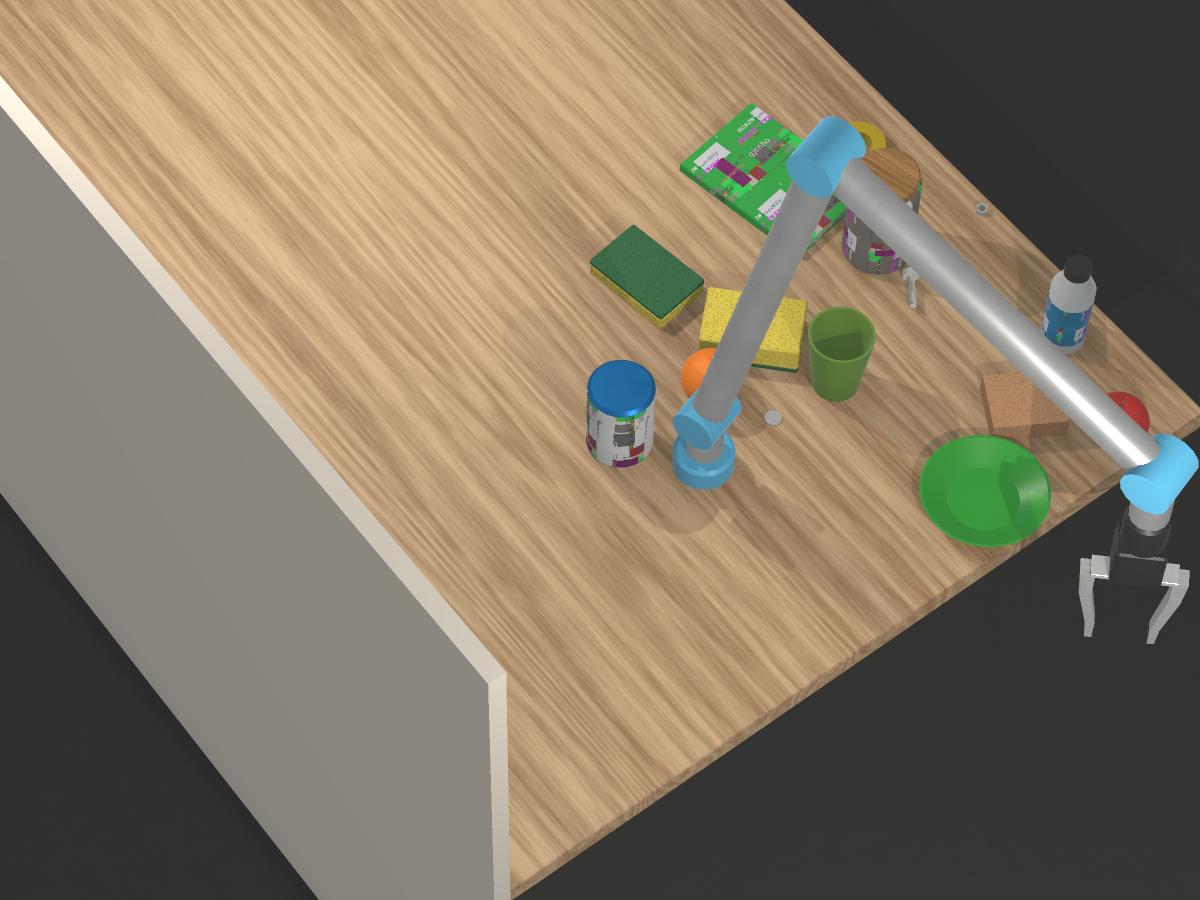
Input: Please tell me the depth of the plate at (985, 491) as seen from the camera.
Output: About 364 centimeters.
Input: Tell me the distance from the viewpoint to the spot at (712, 487).
Output: About 364 centimeters.
Input: How distant is the spot at (712, 487) from the plate at (985, 491)?
Output: About 30 centimeters.
Input: From the spot at (631, 167), how far is the box at (1019, 408)?
Output: About 55 centimeters.
Input: Depth estimate for the can at (620, 413), please.
Output: About 357 centimeters.
